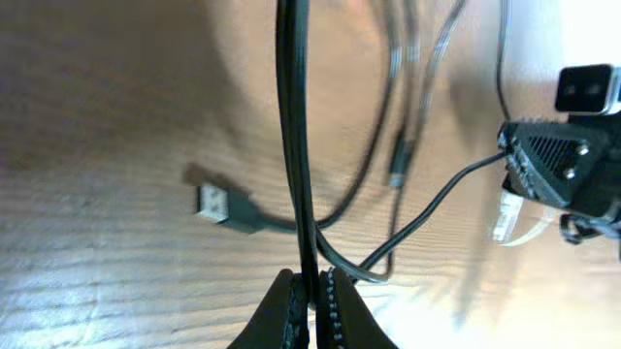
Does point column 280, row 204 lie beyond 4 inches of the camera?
yes
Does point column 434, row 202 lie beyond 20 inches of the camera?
no
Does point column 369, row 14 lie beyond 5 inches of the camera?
yes
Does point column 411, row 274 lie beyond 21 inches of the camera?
no
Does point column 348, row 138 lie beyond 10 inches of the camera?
no
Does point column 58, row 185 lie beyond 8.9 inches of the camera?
no
